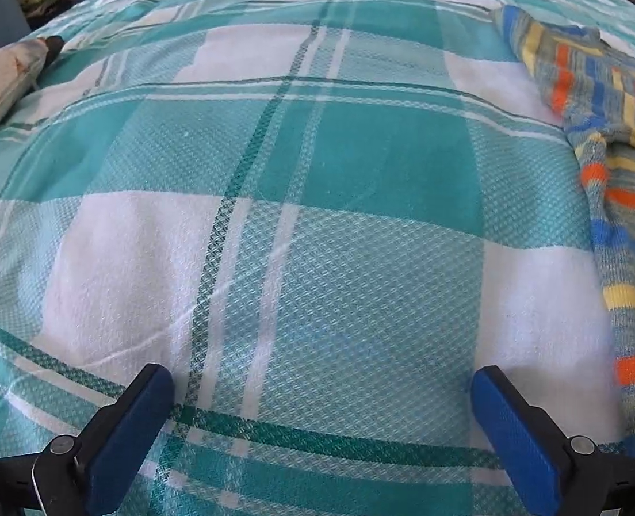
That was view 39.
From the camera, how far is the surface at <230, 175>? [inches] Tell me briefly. Close to 5.1 inches.
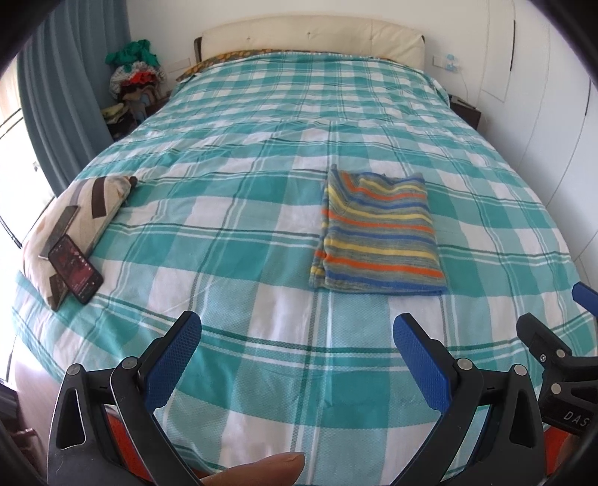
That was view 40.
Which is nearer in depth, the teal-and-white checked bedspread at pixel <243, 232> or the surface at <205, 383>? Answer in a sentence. The surface at <205, 383> is nearer.
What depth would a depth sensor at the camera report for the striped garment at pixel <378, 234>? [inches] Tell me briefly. Roughly 12.5 inches.
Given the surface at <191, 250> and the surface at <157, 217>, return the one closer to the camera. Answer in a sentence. The surface at <191, 250> is nearer.
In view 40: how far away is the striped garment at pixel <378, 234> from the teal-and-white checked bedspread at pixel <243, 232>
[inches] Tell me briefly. Straight line: 8.1 inches.
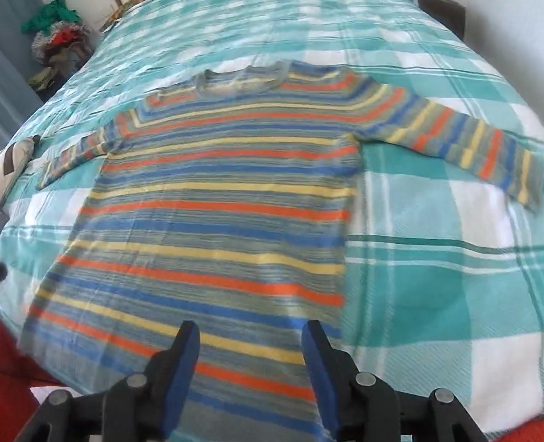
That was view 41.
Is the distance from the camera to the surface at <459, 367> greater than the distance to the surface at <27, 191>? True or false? False
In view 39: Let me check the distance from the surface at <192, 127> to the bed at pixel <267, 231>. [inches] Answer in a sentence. The distance is about 3.1 inches.
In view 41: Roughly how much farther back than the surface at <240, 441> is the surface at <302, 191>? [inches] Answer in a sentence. I'd say 4.5 inches.
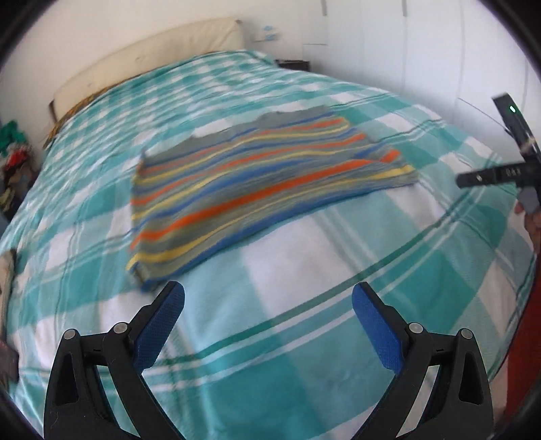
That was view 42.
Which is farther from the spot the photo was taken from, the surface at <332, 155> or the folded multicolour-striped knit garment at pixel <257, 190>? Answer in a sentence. The surface at <332, 155> is the farther one.
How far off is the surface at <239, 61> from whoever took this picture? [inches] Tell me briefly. 41.3 inches, roughly.
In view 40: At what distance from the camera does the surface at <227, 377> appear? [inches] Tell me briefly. 8.7 inches, roughly.
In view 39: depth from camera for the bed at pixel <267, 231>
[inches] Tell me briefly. About 4.5 inches from the camera.
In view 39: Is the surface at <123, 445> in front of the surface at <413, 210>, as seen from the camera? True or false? True
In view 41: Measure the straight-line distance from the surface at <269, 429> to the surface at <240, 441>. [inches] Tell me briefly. Close to 1.0 inches.
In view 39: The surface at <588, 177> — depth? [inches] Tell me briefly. 4.6 inches or so.
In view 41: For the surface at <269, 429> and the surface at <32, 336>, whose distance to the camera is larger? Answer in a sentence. That would be the surface at <32, 336>.
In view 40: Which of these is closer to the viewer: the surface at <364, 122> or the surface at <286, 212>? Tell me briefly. The surface at <286, 212>, it seems.
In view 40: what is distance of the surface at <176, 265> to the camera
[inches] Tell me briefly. Roughly 12.6 inches from the viewpoint.
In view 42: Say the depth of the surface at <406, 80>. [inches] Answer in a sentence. That's 32.0 inches.
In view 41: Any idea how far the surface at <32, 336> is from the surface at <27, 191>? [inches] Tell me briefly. About 15.6 inches apart.
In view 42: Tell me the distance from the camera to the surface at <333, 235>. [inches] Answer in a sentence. It's roughly 7.2 inches from the lens.
